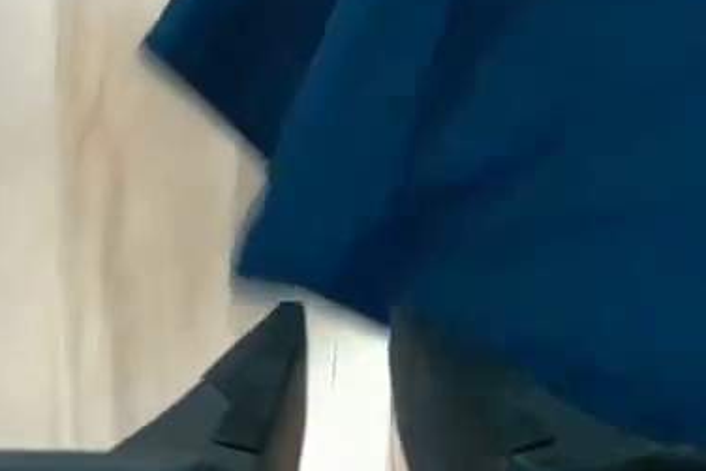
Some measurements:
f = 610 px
- How far does the hand have to reach forward to get level with the dark navy cloth @ column 551, row 79?
a) 103 mm b) 50 mm
- b
- need to line up on the dark navy cloth @ column 551, row 79, how much each way
a) left: 49 mm; up: 40 mm b) right: 49 mm; down: 40 mm c) left: 49 mm; down: 40 mm d) right: 49 mm; up: 40 mm
- d
